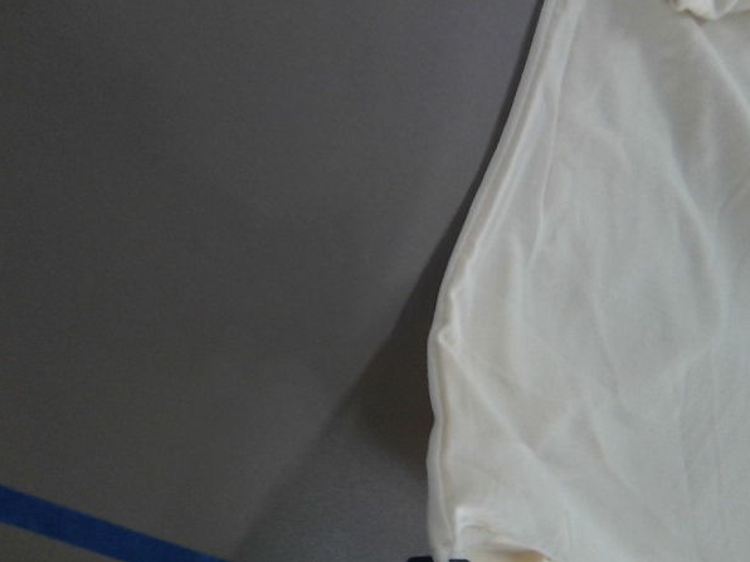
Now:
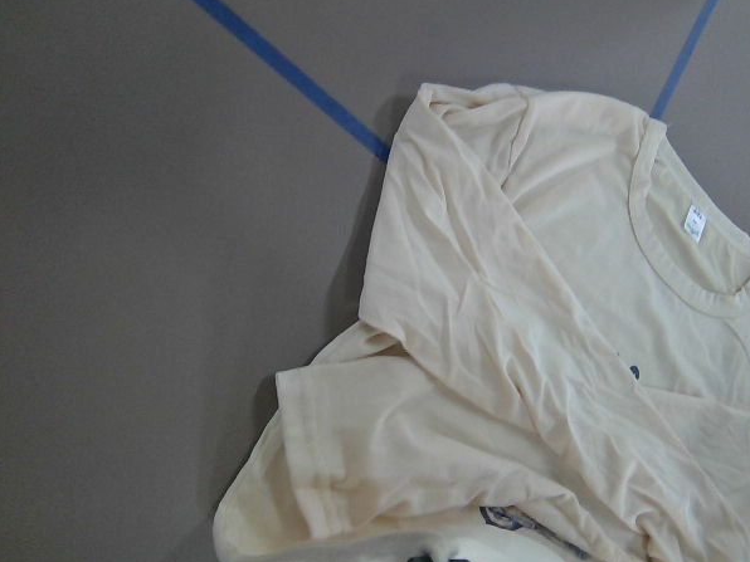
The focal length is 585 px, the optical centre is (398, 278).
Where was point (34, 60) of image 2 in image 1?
out of view
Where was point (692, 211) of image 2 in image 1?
out of view
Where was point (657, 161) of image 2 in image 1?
out of view
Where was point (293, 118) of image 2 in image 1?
out of view
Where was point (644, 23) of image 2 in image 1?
out of view
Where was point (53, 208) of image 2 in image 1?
out of view
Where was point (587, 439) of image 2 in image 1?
out of view
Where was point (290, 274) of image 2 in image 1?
out of view
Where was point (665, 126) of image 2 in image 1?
out of view
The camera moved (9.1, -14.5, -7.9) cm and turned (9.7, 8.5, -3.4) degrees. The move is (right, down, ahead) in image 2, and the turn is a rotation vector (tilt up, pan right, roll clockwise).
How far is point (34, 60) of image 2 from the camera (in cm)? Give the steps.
Match in image 1: out of view, so can't triangulate
Depth ≈ 26.8 cm
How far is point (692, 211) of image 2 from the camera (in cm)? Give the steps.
Match in image 1: out of view, so can't triangulate
Depth ≈ 45.8 cm
